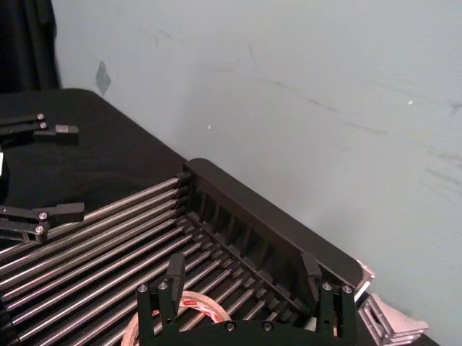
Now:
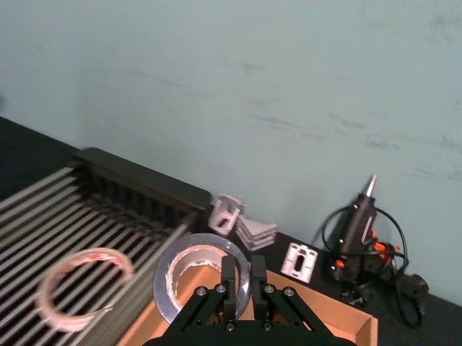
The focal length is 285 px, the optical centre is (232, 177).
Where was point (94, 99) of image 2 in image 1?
[211, 103]
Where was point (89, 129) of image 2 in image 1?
[192, 133]
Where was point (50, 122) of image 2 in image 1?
[151, 115]
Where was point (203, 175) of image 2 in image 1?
[324, 222]
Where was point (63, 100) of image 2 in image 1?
[173, 96]
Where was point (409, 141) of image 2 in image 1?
out of view
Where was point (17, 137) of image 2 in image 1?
[114, 124]
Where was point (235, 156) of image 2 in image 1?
[383, 213]
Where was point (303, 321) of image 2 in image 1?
on the gripper
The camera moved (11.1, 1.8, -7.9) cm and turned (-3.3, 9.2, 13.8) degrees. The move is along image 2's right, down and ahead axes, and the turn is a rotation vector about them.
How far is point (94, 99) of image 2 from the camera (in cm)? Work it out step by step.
Match in image 1: (211, 103)
Lens distortion: small
Without the rotation = (211, 103) rotated by (3.3, -9.2, -13.8) degrees = (144, 96)
Shift in x = 144 − 94 = 50 px
Pixels from centre = 144 − 232 = -88 px
Depth = (focal length × move right − pixels from centre × move ahead) / shift = (285 × 11.1 − (-88) × (-7.9)) / 50 = (3163.5 − 695.2) / 50 = 2468.3 / 50 = 49.4 cm
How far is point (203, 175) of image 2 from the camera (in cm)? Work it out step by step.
Match in image 1: (324, 222)
Lens distortion: small
Without the rotation = (324, 222) rotated by (3.3, -9.2, -13.8) degrees = (281, 187)
Shift in x = 281 − 203 = 78 px
Pixels from centre = 281 − 232 = 49 px
Depth = (focal length × move right − pixels from centre × move ahead) / shift = (285 × 11.1 − 49 × (-7.9)) / 78 = (3163.5 − (-387.1)) / 78 = 3550.6 / 78 = 45.5 cm
